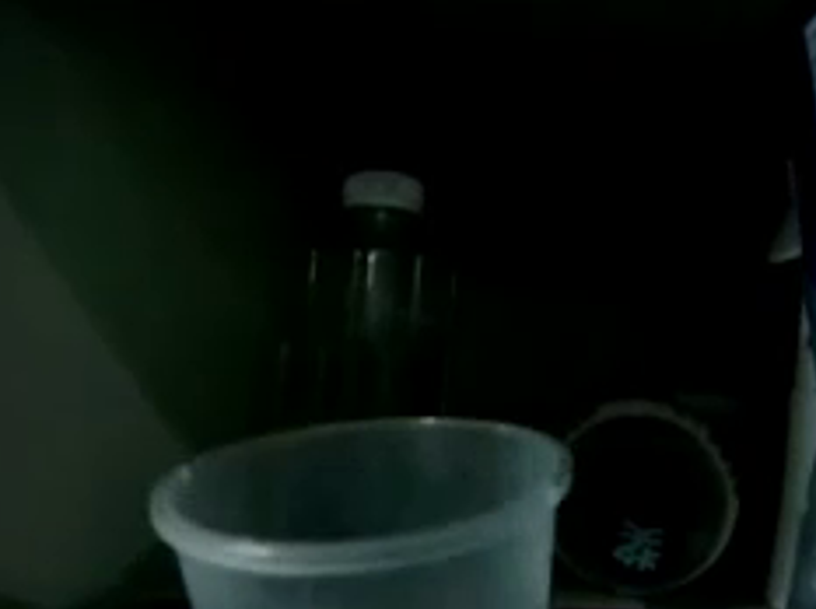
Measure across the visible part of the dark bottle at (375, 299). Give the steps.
Real span: about 6.6 cm
Opposite edges: (302, 294), (445, 305)
Apparent span = sqrt((445 - 302)^2 + (305 - 294)^2) = 143 px
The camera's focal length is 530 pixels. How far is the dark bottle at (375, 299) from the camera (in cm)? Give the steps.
Depth = focal length * real span / apparent span = 530 * 6.6 / 143 = 24.5 cm
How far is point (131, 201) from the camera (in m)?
0.169
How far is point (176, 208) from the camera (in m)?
0.186
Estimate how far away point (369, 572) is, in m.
0.064
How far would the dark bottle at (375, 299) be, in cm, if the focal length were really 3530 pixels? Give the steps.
Depth = focal length * real span / apparent span = 3530 * 6.6 / 143 = 162.9 cm
